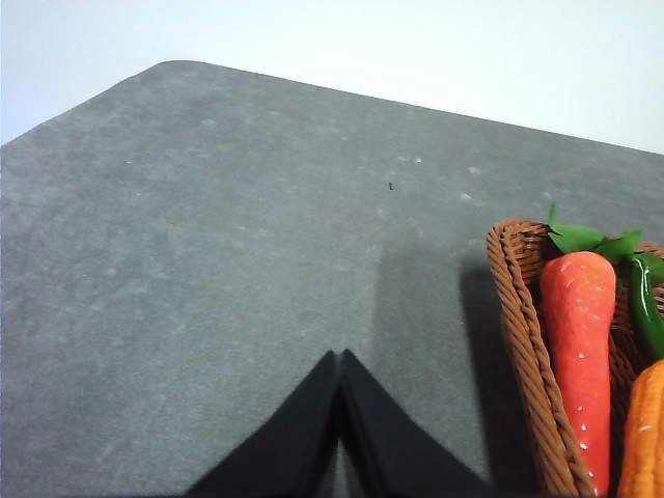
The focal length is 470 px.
Operator: Is it more than 110cm from the camera to the spot at x=38, y=112?
[1] Yes
[2] No
Robot: [2]
Operator: Depth of the spot at x=167, y=222 from the viewer?
[1] 68.9cm
[2] 19.6cm
[3] 36.7cm
Robot: [3]
Operator: please estimate depth for the spot at x=66, y=155
[1] 42.5cm
[2] 9.8cm
[3] 16.0cm
[4] 26.1cm
Robot: [1]
